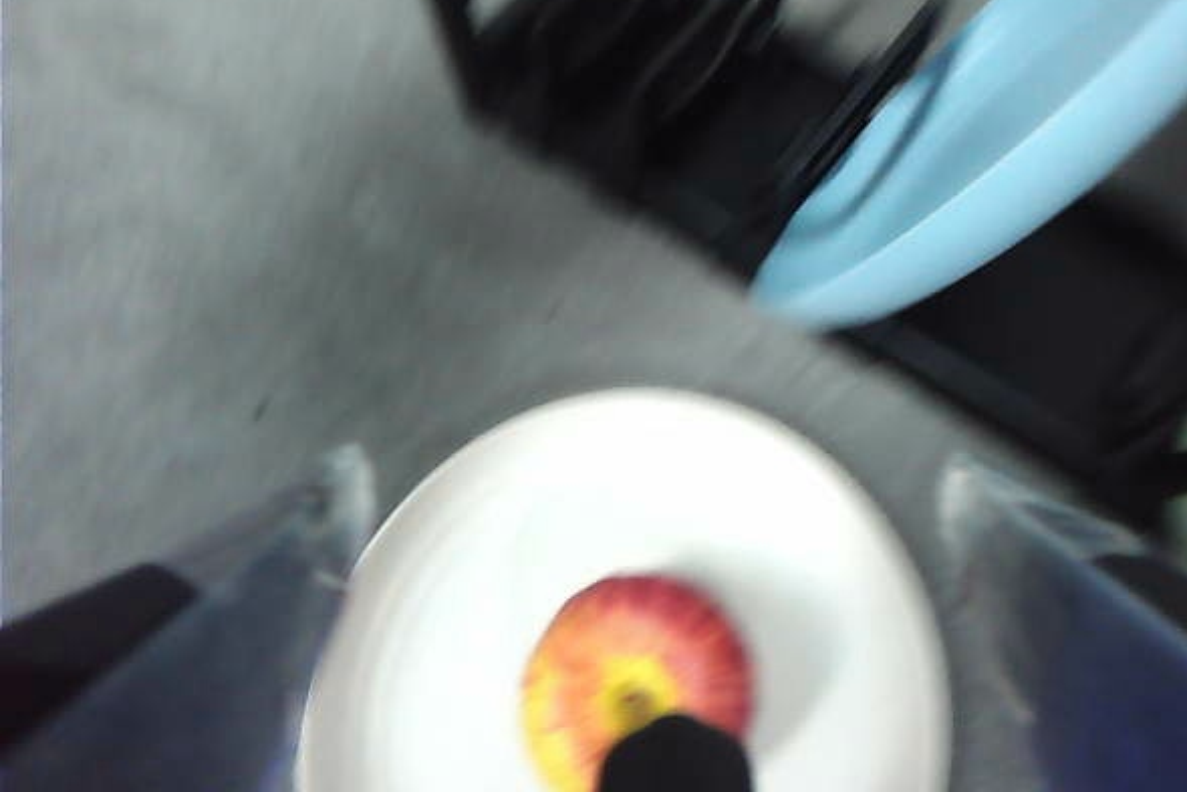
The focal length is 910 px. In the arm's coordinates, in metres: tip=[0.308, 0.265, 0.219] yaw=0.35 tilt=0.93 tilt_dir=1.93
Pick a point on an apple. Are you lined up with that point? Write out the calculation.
Apple: pixel (635, 682)
Spot straight below the gripper: (660, 663)
Error right in the picture ≈ -0.007 m
Error up in the picture ≈ -0.005 m
Picture right, in the arm's axes = (cos(yaw), sin(yaw)) = (cos(0.35), sin(0.35)) = (0.939, 0.343)
Picture up, in the arm's axes = (-sin(yaw), cos(yaw)) = (-0.343, 0.939)
Move = error right * picture right + error up * picture up = -0.007 * (0.939, 0.343) + (-0.005) * (-0.343, 0.939) = (-0.005, -0.007) m
Target = tip + move = (0.308, 0.265) + (-0.005, -0.007) = (0.303, 0.258) m
Distance to move = sqrt((-0.005)^2 + (-0.007)^2) = 0.009 m
Lined up (within 0.02 m)? 0.009 < 0.02, so yes
